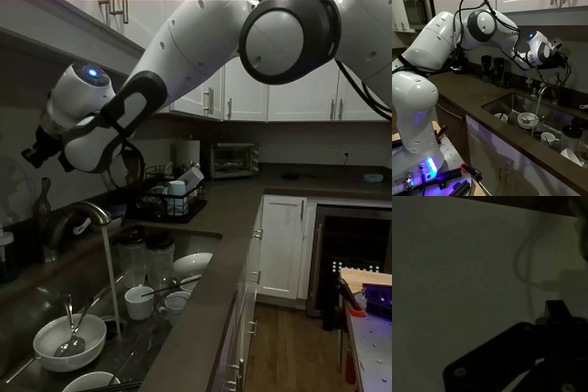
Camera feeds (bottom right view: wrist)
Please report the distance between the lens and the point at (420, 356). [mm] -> That's 316 mm.
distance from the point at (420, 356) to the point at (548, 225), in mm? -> roughly 277 mm
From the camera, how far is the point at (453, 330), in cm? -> The point at (453, 330) sits about 30.9 cm away.
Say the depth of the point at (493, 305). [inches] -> Estimated at 11.8 in.
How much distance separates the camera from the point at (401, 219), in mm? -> Depth: 383 mm.
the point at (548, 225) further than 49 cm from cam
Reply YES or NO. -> NO.
